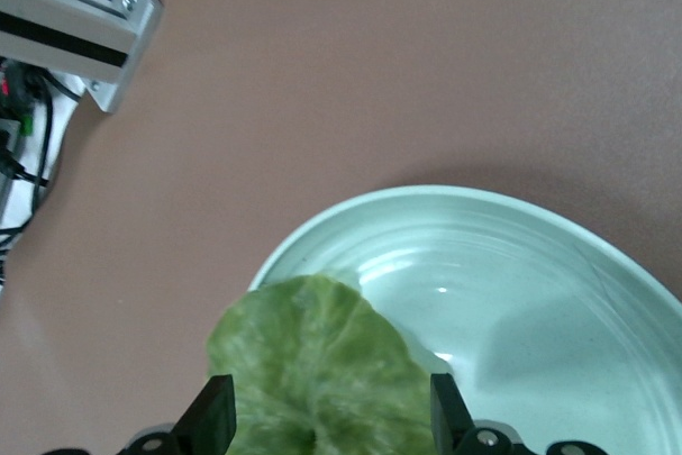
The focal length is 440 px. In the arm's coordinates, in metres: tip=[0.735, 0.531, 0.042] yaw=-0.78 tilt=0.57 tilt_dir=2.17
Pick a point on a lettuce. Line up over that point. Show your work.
Lettuce: pixel (319, 398)
Going straight down, the gripper lands at: (349, 378)
Error right in the image ≈ -0.013 m
Error up in the image ≈ -0.008 m
Image right, in the arm's axes = (cos(yaw), sin(yaw)) = (cos(-0.78), sin(-0.78)) = (0.711, -0.703)
Image up, in the arm's axes = (-sin(yaw), cos(yaw)) = (0.703, 0.711)
Move = error right · image right + error up · image up = -0.013 · (0.711, -0.703) + (-0.008) · (0.703, 0.711) = (-0.015, 0.003) m
Target = tip + move = (0.735, 0.531) + (-0.015, 0.003) = (0.720, 0.534) m
Distance to move = √((-0.015)² + 0.003²) = 0.015 m
Lined up before moving (within 0.02 m)? 0.015 < 0.02, so yes
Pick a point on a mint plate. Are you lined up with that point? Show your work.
Mint plate: pixel (583, 297)
Going straight down, the gripper lands at: (349, 378)
Error right in the image ≈ 0.083 m
Error up in the image ≈ 0.037 m
Image right, in the arm's axes = (cos(yaw), sin(yaw)) = (cos(-0.78), sin(-0.78)) = (0.711, -0.703)
Image up, in the arm's axes = (-sin(yaw), cos(yaw)) = (0.703, 0.711)
Move = error right · image right + error up · image up = 0.083 · (0.711, -0.703) + 0.037 · (0.703, 0.711) = (0.085, -0.032) m
Target = tip + move = (0.735, 0.531) + (0.085, -0.032) = (0.820, 0.499) m
Distance to move = √(0.085² + (-0.032)²) = 0.091 m
Lined up (within 0.02 m)? 0.091 ≥ 0.02, so no
